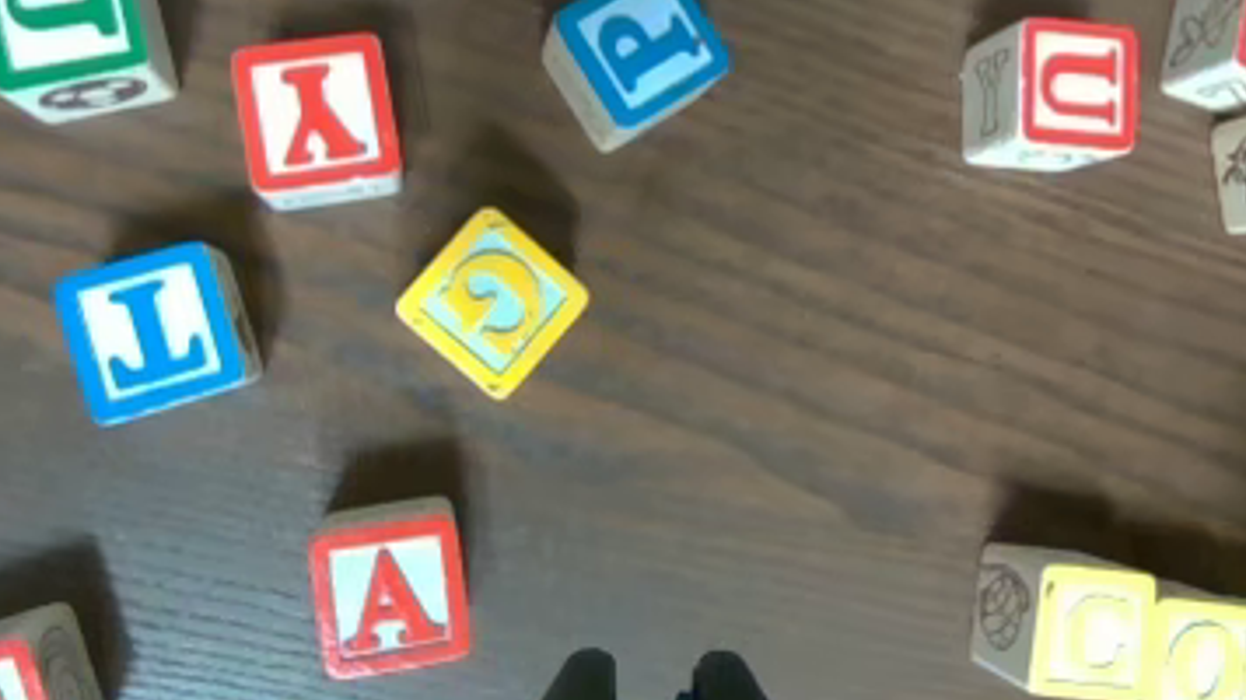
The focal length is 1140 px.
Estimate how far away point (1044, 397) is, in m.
0.295
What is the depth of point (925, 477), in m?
0.288
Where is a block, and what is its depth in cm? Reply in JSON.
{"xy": [71, 36], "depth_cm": 22.3}
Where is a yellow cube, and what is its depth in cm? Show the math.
Pixel: (491, 306)
Endpoints: (439, 256), (548, 350)
Size in the image = √((548 - 439)² + (350 - 256)²) = 144 px
True size ≈ 3.0 cm
Depth = focal length × true size / size in the image = 1140 × 3.0 / 144 = 23.8 cm
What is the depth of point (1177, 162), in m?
0.304
